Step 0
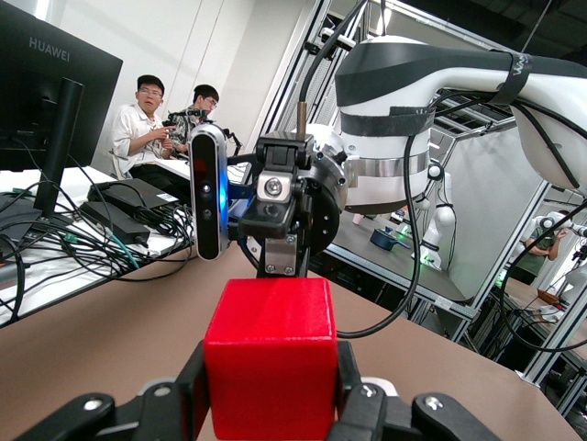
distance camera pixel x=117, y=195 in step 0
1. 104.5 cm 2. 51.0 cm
1. 104.5 cm

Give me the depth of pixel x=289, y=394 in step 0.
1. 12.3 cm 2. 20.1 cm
1. 12.3 cm

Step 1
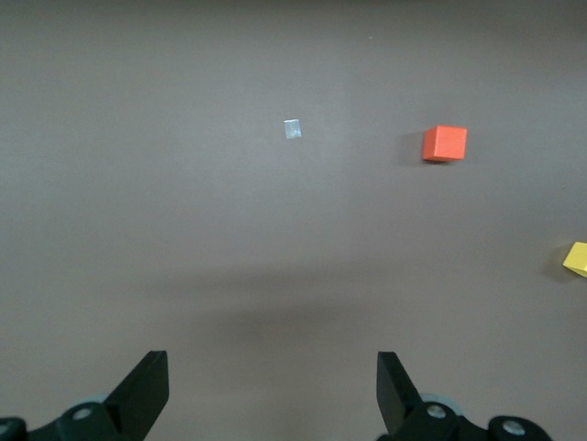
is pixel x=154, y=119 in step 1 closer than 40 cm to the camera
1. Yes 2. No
2. No

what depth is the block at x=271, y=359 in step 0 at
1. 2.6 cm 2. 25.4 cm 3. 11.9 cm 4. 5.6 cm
3. 11.9 cm

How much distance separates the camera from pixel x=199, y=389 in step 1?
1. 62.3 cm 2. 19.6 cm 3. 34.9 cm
1. 62.3 cm

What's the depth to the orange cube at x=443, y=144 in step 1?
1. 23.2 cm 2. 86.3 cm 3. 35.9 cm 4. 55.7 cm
4. 55.7 cm

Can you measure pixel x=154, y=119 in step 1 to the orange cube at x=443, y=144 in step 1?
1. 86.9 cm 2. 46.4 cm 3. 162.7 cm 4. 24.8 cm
2. 46.4 cm

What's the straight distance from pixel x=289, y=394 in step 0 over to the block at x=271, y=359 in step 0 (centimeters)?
1.5 cm

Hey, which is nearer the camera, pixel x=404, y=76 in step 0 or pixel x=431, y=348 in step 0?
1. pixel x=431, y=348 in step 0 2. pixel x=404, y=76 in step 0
2. pixel x=404, y=76 in step 0

